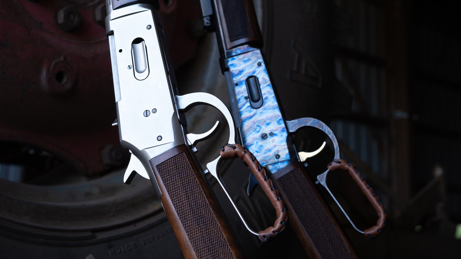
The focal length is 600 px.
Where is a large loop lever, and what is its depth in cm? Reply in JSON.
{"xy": [352, 173], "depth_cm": 68.7}
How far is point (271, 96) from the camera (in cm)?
73.6
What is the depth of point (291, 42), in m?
0.868
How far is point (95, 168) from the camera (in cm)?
79.7
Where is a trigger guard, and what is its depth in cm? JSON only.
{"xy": [209, 102], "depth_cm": 63.5}
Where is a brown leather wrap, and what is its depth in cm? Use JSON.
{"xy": [265, 187], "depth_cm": 61.1}
